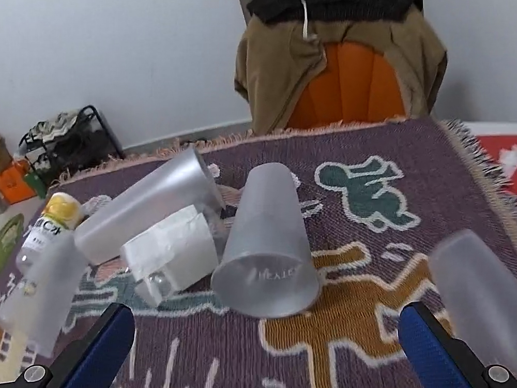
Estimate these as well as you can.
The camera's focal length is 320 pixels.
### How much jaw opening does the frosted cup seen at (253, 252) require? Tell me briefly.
I'd put it at 6.7 centimeters.

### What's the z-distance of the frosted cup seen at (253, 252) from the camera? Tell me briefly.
22.5 centimeters, roughly.

